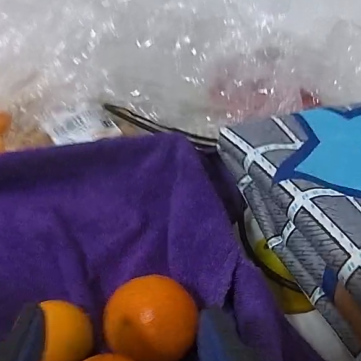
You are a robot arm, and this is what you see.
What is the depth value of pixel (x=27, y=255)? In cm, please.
21.6 centimeters
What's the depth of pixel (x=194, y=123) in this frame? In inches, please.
11.7 inches
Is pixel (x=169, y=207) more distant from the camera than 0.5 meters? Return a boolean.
False
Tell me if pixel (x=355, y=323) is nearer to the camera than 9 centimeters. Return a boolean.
False
